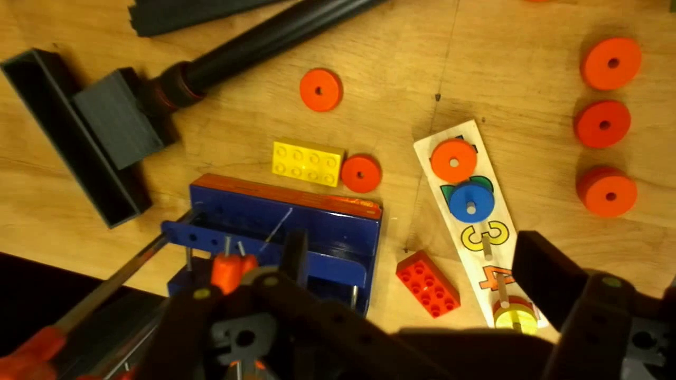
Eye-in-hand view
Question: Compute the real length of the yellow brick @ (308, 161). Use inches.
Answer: 2.5

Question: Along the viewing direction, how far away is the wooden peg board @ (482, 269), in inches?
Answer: 14.5

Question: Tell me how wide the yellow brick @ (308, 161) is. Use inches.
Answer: 1.4

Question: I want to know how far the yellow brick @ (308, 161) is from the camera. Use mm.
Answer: 355

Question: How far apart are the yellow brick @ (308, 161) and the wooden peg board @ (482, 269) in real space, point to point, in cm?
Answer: 19.3

